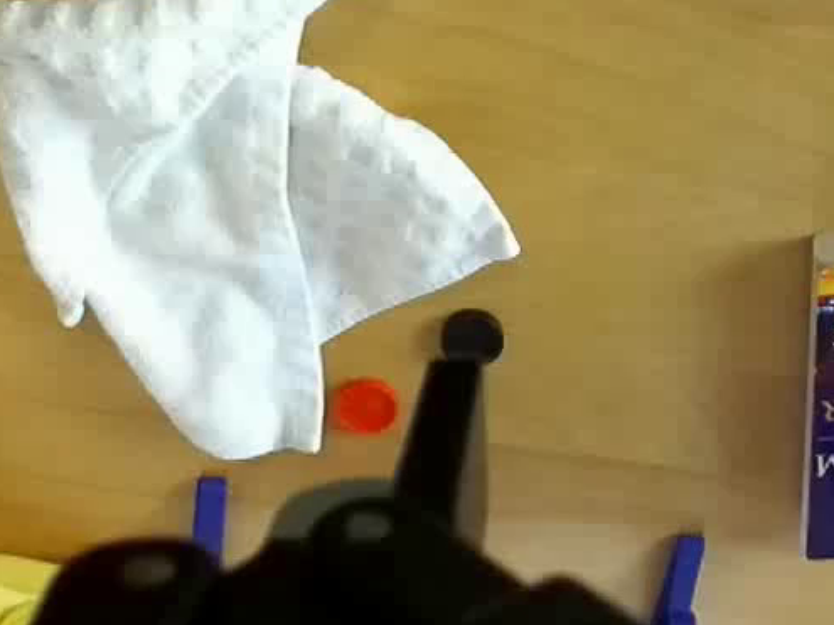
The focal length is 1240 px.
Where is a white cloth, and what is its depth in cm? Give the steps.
Pixel: (241, 209)
Opposite edges: (33, 264), (425, 128)
Apparent size = sqrt((425 - 33)**2 + (264 - 128)**2) = 415 px
Real size ~ 18.2 cm
Distance = focal length * real size / apparent size = 1240 * 18.2 / 415 = 54.4 cm
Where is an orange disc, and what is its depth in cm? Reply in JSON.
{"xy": [361, 398], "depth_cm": 63.2}
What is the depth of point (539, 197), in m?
0.58
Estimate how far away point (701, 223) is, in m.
0.60
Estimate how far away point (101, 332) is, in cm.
60.8
